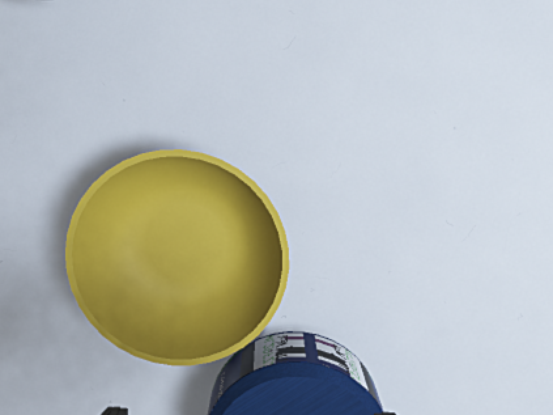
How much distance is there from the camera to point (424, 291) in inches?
9.83

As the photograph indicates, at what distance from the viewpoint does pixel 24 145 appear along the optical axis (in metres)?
0.229

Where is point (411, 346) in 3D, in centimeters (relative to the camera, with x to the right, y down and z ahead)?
(6.7, 6.8, 25.7)

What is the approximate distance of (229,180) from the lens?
0.217 meters

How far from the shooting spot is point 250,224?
0.231 meters

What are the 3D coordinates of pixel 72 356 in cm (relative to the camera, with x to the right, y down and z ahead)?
(-10.5, 7.5, 25.7)

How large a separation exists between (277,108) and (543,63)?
4.82 inches

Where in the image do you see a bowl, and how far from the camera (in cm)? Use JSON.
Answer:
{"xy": [177, 257], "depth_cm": 24.0}

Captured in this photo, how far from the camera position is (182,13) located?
0.703ft

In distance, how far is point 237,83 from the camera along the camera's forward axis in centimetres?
22.3

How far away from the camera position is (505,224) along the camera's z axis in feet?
0.792

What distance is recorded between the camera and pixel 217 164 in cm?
20.4
